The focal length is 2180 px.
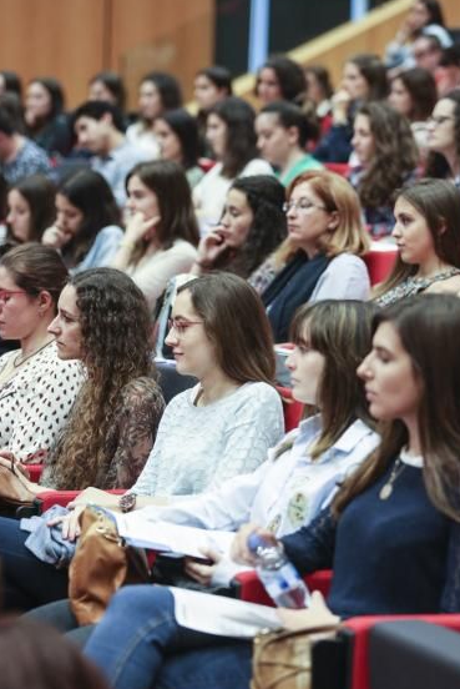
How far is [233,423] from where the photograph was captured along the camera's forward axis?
16.0 ft

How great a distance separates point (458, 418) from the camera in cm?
370

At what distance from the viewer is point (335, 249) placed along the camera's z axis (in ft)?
22.9

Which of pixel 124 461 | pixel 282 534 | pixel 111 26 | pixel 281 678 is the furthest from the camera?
pixel 111 26

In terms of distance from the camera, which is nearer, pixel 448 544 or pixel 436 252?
pixel 448 544

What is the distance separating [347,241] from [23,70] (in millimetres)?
10926

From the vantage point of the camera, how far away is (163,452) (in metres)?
5.05

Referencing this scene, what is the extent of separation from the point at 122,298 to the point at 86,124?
606cm

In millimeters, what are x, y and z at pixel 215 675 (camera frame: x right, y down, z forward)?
(-26, 571, 3750)

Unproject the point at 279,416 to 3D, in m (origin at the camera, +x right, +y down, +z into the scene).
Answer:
(0.11, 0.16, 4.91)

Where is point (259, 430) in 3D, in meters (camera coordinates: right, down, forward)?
(0.07, 0.19, 4.84)

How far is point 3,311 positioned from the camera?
6074 mm

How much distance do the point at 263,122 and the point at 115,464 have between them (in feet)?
13.9

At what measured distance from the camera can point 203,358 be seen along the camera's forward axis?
4.99m

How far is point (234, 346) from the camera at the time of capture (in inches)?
196

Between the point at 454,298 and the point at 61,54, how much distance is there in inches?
560

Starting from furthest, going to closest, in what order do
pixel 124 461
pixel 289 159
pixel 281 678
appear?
1. pixel 289 159
2. pixel 124 461
3. pixel 281 678

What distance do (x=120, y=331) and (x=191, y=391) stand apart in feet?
1.57

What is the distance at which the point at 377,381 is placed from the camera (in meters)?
3.74

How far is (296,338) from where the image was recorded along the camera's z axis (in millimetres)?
4476

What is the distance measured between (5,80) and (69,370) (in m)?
8.45

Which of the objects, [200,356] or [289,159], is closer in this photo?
[200,356]

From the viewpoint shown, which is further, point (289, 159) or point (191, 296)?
point (289, 159)
